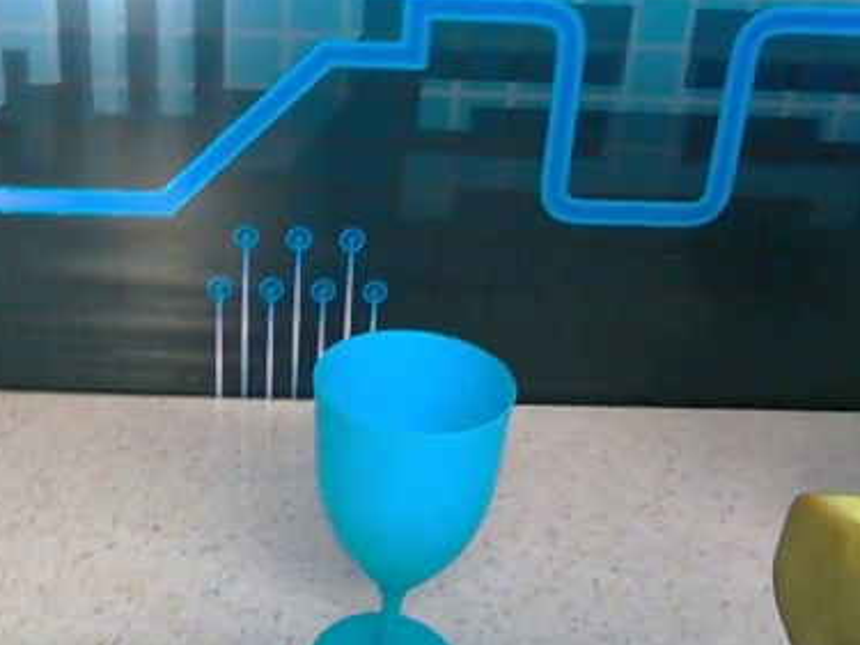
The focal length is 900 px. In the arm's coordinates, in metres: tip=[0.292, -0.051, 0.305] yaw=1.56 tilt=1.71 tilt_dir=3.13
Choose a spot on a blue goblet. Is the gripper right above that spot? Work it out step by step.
Blue goblet: at (413, 407)
Going straight down, the gripper lands: below the picture
Offset right in the picture ≈ 0.048 m
Offset up in the picture ≈ 0.285 m
Picture right, in the arm's axes = (cos(yaw), sin(yaw)) = (cos(1.56), sin(1.56)) = (0.011, 1.000)
Picture up, in the arm's axes = (-sin(yaw), cos(yaw)) = (-1.000, 0.011)
Move = offset right × picture right + offset up × picture up = 0.048 × (0.011, 1.000) + 0.285 × (-1.000, 0.011) = (-0.284, 0.051) m
Goal = tip + move = (0.292, -0.051) + (-0.284, 0.051) = (0.008, 0.000) m
Distance to move = √((-0.284)² + 0.051²) = 0.289 m
Lined up (within 0.02 m)? 0.289 ≥ 0.02, so no
